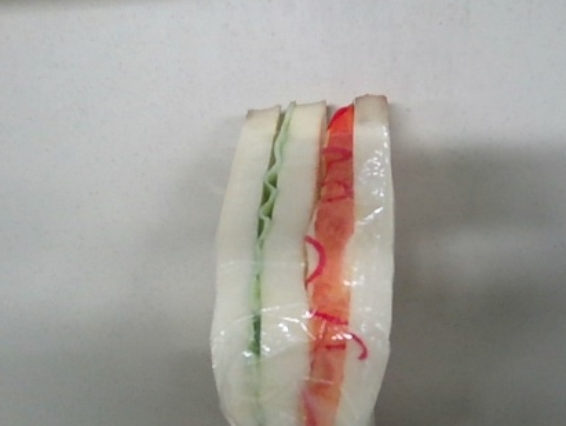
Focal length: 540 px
Question: Give me the range from the camera to the wrapped sandwich @ <306, 294>. Use a full sentence.
Answer: The wrapped sandwich @ <306, 294> is at a depth of 0.140 meters.

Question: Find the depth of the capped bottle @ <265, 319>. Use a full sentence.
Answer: I can't see the capped bottle here.

